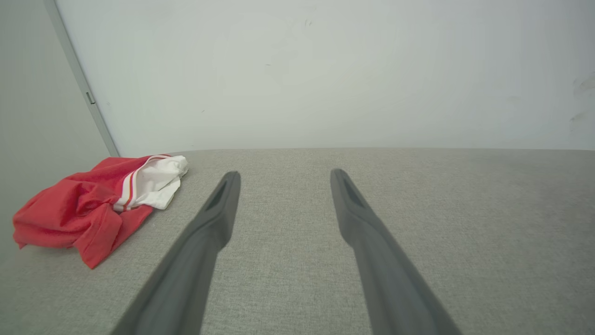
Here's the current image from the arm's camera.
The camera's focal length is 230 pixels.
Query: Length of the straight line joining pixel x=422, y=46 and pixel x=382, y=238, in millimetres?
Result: They're about 629 mm apart.
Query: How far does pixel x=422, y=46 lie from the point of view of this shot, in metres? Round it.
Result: It's roughly 0.54 m from the lens.
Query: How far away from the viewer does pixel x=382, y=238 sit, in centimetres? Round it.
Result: It's about 7 cm away.
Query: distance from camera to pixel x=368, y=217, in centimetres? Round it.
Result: Approximately 8 cm.
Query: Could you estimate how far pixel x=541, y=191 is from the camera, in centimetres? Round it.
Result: Maybe 31 cm.
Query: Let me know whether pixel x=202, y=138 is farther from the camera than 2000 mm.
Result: No
